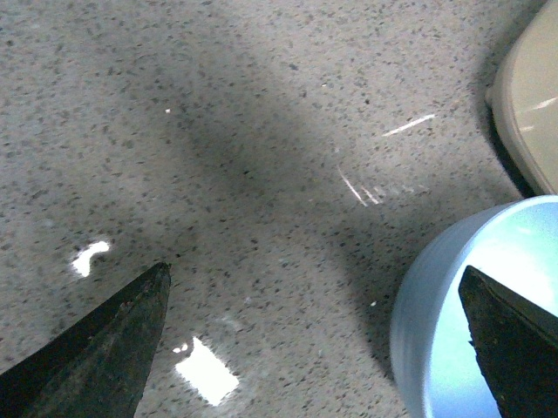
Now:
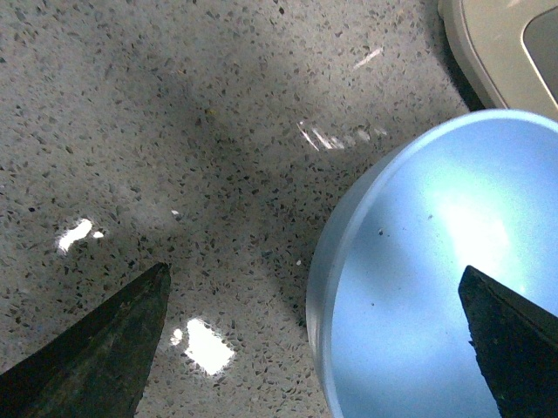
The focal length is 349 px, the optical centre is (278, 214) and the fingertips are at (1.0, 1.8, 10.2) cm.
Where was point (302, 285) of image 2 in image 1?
[375, 323]
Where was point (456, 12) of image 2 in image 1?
[505, 104]
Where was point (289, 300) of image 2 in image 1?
[364, 335]
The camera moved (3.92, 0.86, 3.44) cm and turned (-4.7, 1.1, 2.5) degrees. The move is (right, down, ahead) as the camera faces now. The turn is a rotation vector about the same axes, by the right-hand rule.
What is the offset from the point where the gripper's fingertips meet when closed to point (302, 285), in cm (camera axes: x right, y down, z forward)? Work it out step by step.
Match in image 1: (375, 323)
Lens distortion: small
Corrected for the turn = (375, 323) rotated by (4.7, -1.1, -2.5) degrees = (370, 288)
Disparity in x = 370 - 302 = 68 px
Pixels from centre = 370 - 278 = 92 px
Depth = (focal length * move right - pixels from centre * move ahead) / disparity = (349 * 3.92 - 92 * 3.44) / 68 = (1368.08 - 316.48) / 68 = 1051.6 / 68 = 15.5 cm
Right of the camera = (x - centre x) * depth / focal length = (302 - 278) * 15.5 / 349 = 1.1 cm
Down from the camera = (y - centre y) * depth / focal length = (285 - 214) * 15.5 / 349 = 3.2 cm
From the fingertips = (right, down, depth) - fingertips = (1.1, 3.2, 15.5) - (1.0, 1.8, 10.2) = (0.1, 1.4, 5.3) cm
Between the fingers? no
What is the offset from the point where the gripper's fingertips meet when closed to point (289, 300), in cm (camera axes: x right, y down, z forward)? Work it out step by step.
Match in image 1: (364, 335)
Lens distortion: small
Corrected for the turn = (364, 335) rotated by (4.7, -1.1, -2.5) degrees = (359, 300)
Disparity in x = 359 - 289 = 70 px
Pixels from centre = 359 - 278 = 81 px
Depth = (focal length * move right - pixels from centre * move ahead) / disparity = (349 * 3.92 - 81 * 3.44) / 70 = (1368.08 - 278.64) / 70 = 1089.44 / 70 = 15.6 cm
Right of the camera = (x - centre x) * depth / focal length = (289 - 278) * 15.6 / 349 = 0.5 cm
Down from the camera = (y - centre y) * depth / focal length = (300 - 214) * 15.6 / 349 = 3.8 cm
From the fingertips = (right, down, depth) - fingertips = (0.5, 3.8, 15.6) - (1.0, 1.8, 10.2) = (-0.5, 2.0, 5.4) cm
Between the fingers? no
